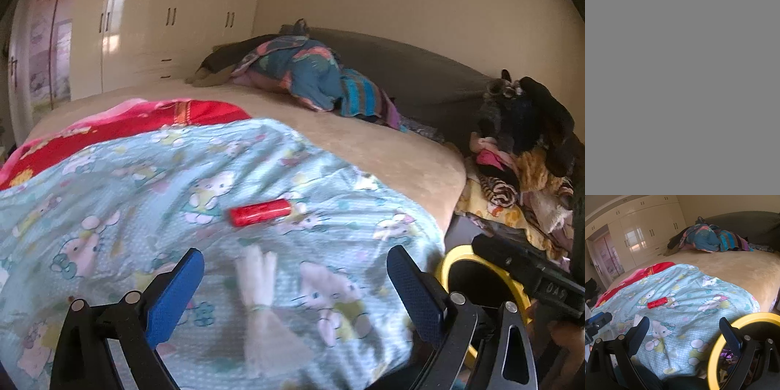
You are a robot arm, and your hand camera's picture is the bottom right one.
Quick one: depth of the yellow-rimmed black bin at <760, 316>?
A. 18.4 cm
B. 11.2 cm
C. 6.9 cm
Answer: A.
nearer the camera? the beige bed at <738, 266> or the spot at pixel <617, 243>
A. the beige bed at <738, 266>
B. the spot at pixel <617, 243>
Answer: A.
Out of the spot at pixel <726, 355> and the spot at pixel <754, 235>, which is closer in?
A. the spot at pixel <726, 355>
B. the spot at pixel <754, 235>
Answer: A.
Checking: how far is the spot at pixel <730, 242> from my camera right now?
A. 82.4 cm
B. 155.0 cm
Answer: A.
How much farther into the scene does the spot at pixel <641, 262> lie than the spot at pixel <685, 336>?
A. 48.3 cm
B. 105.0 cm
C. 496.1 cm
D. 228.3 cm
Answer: D.
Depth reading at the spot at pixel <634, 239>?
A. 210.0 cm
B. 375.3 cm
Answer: A.
